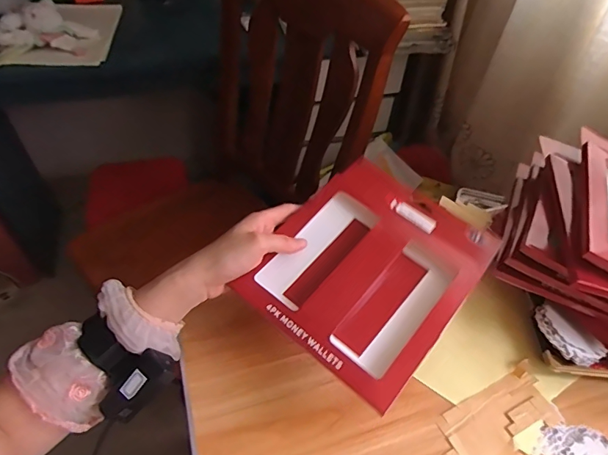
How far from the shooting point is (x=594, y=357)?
19.23 inches

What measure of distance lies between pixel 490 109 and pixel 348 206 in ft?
2.671

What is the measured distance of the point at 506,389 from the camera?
47.5 cm

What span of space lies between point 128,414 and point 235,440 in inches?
4.06

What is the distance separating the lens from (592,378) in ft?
1.618

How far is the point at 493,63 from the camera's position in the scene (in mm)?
1065

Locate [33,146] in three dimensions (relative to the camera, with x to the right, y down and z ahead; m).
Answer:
(-0.724, -0.217, 1.184)

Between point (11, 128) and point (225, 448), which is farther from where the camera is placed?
point (11, 128)

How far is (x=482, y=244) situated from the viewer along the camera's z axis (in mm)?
492

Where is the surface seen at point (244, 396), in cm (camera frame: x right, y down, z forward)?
(-6.2, 17.5, 45.7)

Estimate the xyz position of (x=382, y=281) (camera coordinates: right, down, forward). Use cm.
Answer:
(8.0, 5.5, 44.8)

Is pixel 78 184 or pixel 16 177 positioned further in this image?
pixel 78 184

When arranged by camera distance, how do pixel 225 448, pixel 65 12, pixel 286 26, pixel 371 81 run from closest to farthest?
1. pixel 225 448
2. pixel 371 81
3. pixel 286 26
4. pixel 65 12

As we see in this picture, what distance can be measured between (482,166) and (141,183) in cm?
97.2

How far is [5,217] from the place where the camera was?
5.092ft

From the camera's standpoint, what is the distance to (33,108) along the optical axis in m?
0.998

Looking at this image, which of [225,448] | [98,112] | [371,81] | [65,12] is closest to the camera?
[225,448]

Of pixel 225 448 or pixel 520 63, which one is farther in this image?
pixel 520 63

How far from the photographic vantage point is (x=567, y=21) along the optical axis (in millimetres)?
917

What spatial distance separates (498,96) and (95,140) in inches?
42.74

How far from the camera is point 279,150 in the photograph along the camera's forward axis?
1047 millimetres

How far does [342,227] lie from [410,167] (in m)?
0.905

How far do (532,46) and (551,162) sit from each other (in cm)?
58.8
